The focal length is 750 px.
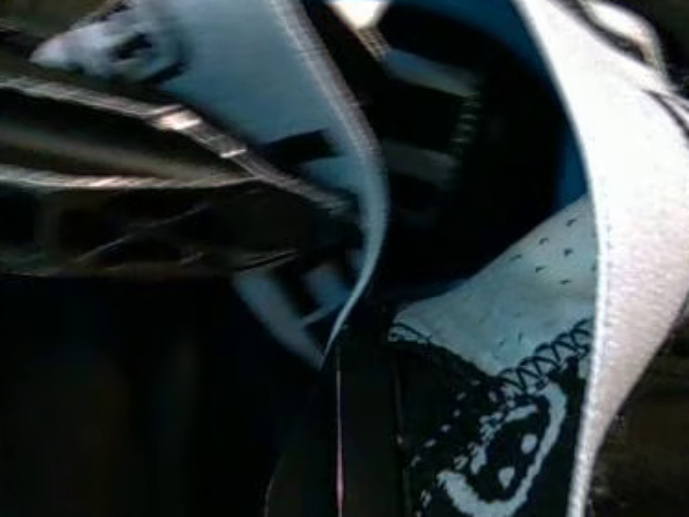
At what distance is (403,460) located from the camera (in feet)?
0.240

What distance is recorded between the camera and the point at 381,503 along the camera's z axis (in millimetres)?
69

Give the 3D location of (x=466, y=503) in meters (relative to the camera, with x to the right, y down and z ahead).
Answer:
(0.011, 0.022, 0.067)

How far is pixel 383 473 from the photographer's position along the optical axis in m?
0.072

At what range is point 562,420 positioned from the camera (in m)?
0.068

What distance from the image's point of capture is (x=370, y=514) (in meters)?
0.068

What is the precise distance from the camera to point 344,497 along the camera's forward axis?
69mm

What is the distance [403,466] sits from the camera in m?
0.073

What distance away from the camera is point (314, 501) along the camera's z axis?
70 millimetres

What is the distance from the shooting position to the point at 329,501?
7.0cm
